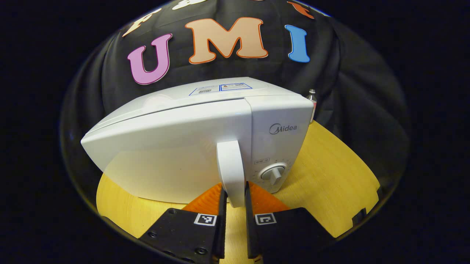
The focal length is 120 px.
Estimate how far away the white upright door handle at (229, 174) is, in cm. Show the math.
True size ≈ 2.1 cm
Opposite edges: (220, 176), (244, 172)
Apparent size = √((244 − 220)² + (176 − 172)²) = 24 px
Depth = focal length × true size / apparent size = 120 × 2.1 / 24 = 10.5 cm
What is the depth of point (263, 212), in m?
0.072
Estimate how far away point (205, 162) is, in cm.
12.2
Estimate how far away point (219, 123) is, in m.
0.096
